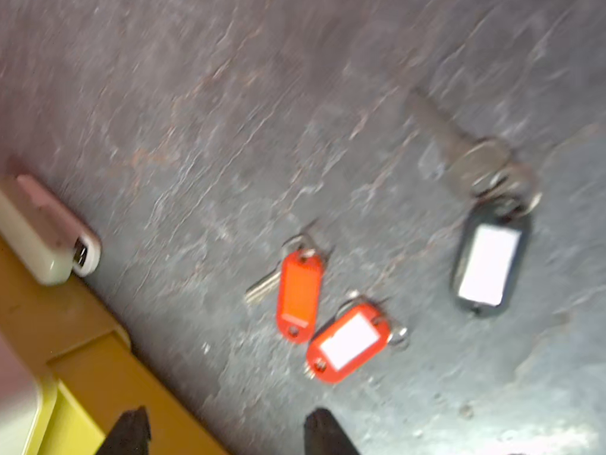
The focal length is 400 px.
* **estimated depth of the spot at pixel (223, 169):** 9.1 inches.
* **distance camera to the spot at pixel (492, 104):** 7.1 inches.
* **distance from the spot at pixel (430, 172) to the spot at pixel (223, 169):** 4.3 inches.
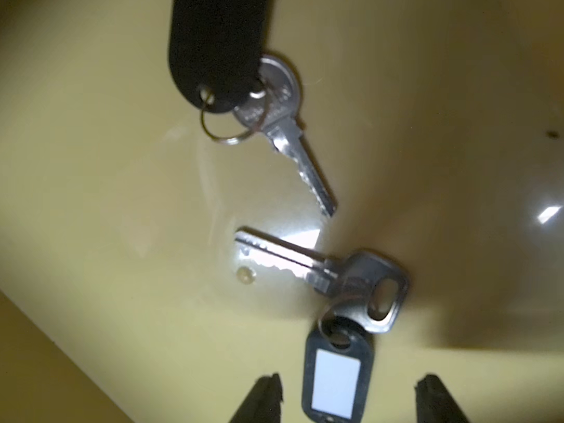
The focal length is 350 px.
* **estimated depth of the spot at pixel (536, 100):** 2.8 inches.
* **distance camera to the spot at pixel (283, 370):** 5.2 inches.
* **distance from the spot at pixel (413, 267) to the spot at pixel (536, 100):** 2.0 inches.
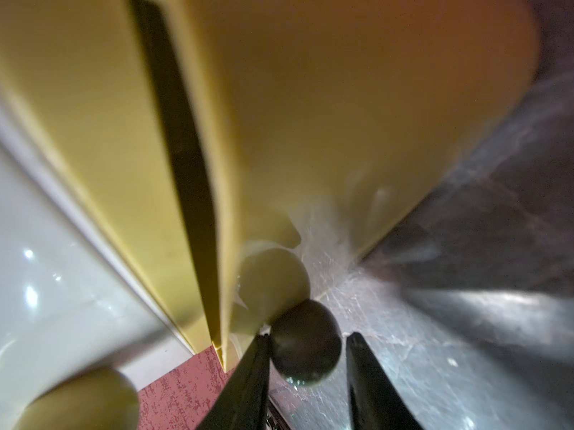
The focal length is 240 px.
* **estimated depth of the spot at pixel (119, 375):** 3.2 inches.
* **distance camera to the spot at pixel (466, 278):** 2.7 inches.
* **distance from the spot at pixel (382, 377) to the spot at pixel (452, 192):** 2.1 inches.
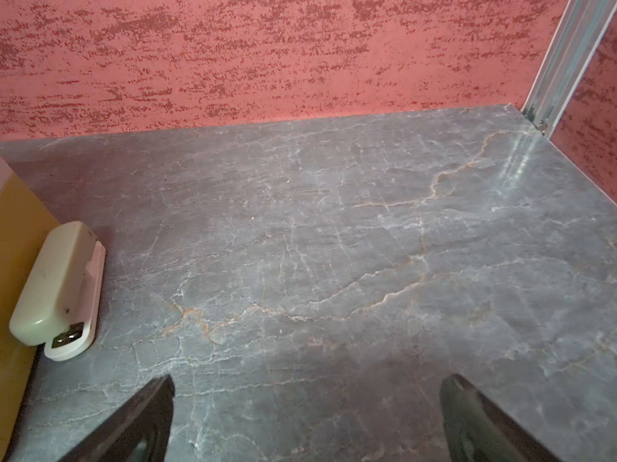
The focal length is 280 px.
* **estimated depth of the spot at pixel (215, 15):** 14.3 inches.
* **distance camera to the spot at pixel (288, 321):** 7.9 inches.
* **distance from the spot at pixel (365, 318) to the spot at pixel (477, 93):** 15.4 inches.
